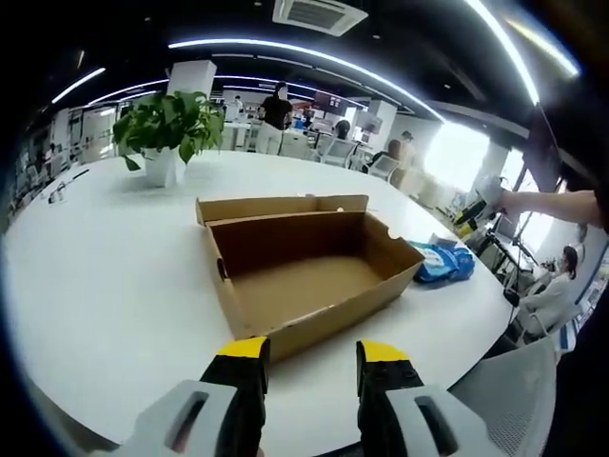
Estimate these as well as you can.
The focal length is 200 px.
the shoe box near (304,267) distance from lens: 34cm
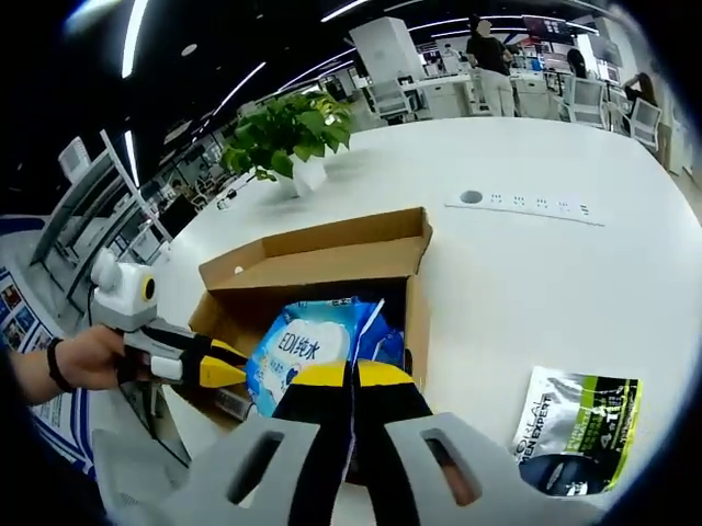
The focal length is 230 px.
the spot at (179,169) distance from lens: 446cm
